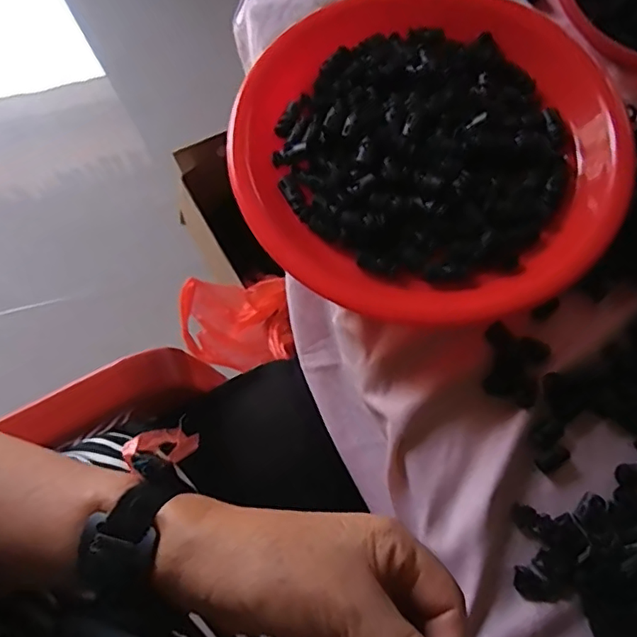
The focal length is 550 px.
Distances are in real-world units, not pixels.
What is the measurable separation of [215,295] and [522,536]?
0.429 m

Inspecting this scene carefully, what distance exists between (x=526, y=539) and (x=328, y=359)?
0.185 m

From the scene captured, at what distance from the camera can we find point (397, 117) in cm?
37.5

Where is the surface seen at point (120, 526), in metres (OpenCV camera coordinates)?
(-0.087, 0.093, 0.248)

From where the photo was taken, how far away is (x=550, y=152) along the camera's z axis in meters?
0.369

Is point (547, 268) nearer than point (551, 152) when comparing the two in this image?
Yes

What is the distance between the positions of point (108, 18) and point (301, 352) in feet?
4.363

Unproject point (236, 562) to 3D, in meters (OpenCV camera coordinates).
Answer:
(-0.034, 0.103, 0.231)

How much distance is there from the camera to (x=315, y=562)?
0.230 metres

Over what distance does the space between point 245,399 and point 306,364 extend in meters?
0.062

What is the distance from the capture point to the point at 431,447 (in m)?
0.346

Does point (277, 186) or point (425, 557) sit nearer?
point (425, 557)

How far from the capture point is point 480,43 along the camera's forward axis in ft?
1.308

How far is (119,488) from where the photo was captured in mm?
264

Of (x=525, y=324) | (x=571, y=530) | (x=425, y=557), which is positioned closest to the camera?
(x=425, y=557)

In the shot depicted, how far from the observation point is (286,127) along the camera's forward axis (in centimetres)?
38.8

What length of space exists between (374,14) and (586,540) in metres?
0.386

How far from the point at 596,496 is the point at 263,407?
9.84 inches

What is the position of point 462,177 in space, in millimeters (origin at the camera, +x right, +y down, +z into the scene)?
(95, -91, 360)

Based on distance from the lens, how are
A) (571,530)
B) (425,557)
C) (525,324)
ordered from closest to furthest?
(425,557) < (571,530) < (525,324)

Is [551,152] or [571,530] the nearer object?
[571,530]

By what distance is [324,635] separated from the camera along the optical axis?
0.222 m

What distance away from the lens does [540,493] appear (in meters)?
0.335
